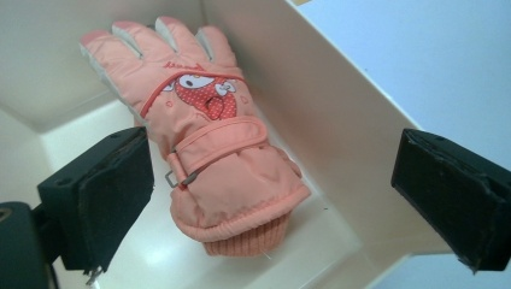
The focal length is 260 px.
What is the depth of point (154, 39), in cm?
19.8
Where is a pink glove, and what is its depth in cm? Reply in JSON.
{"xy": [211, 149], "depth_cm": 15.9}
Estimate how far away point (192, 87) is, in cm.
17.4
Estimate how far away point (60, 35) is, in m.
0.212
